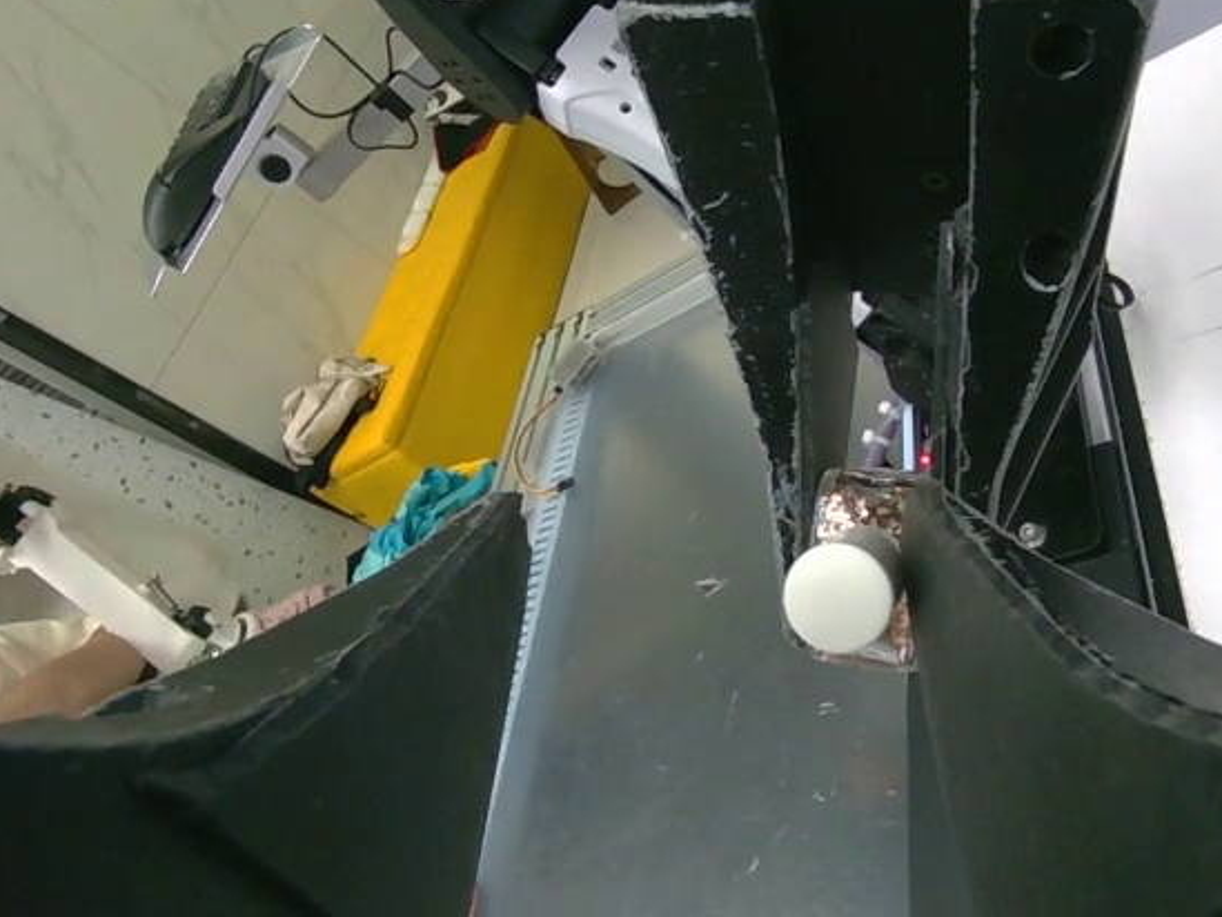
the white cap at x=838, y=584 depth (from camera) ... 14 cm.
